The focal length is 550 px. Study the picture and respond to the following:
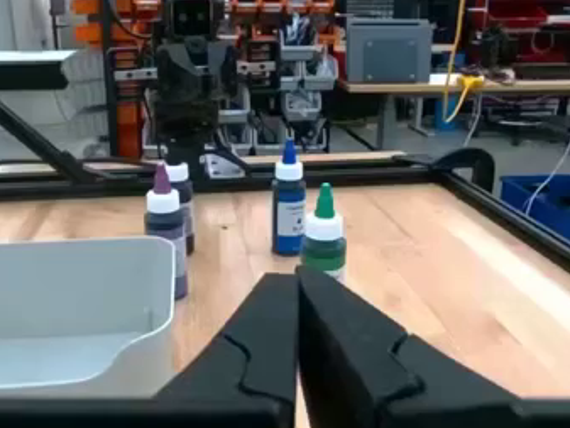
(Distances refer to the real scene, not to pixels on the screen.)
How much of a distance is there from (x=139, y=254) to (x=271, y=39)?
4.859 ft

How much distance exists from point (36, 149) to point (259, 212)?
0.295 metres

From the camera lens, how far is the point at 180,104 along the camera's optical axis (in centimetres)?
54.5

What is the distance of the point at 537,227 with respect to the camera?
622 millimetres

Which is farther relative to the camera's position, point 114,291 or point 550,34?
point 550,34

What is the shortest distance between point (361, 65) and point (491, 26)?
0.791 meters

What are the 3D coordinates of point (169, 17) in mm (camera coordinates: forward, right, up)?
(566, -123, 208)

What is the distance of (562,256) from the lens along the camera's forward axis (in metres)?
0.572

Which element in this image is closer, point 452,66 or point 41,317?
point 41,317

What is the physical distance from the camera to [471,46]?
214.0cm

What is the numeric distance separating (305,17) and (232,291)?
145.2cm

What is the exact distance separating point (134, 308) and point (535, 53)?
85.25 inches

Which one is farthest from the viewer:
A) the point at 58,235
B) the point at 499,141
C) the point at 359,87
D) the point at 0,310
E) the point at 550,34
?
the point at 499,141

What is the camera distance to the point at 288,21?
69.09 inches

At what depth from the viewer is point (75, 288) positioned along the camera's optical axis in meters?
0.407

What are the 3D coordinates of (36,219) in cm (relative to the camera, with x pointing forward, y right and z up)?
(65.1, -30.6, -0.6)

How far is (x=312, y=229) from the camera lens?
415 millimetres

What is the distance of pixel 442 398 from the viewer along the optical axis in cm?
6.0

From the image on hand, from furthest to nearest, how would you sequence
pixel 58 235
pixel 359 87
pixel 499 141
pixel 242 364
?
pixel 499 141 > pixel 359 87 > pixel 58 235 > pixel 242 364

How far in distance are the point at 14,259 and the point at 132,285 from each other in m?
0.090

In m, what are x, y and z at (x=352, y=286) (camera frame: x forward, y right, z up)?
(0.513, 0.061, -0.066)

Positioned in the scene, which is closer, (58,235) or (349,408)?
(349,408)

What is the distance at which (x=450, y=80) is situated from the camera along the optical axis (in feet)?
5.980
